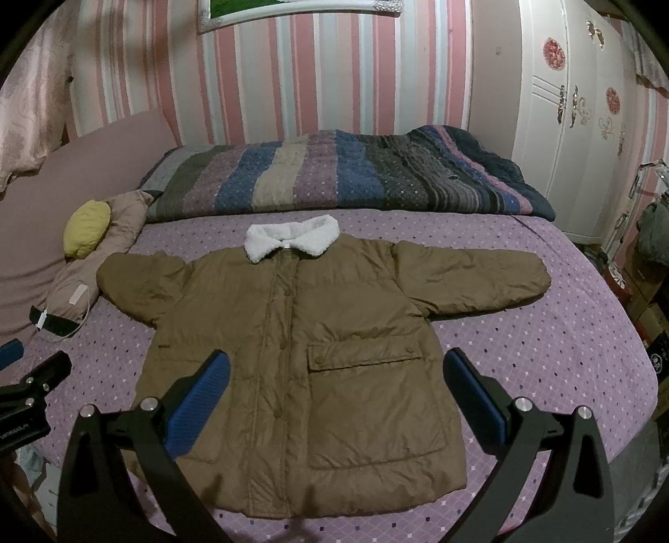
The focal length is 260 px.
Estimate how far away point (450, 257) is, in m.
0.61
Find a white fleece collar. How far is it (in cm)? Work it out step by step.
Position in the image: (312, 236)
Opposite edges: (244, 246), (339, 233)
Span in pixels = √((339 − 244)² + (246 − 233)²) = 96 px
True span ≈ 26.3 cm
Distance from the camera = focal length × true span ÷ span in pixels = 260 × 26.3 ÷ 96 = 71.2 cm
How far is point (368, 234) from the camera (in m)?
0.78
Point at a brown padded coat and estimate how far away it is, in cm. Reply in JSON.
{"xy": [335, 415], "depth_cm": 34.9}
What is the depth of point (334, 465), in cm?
28.9
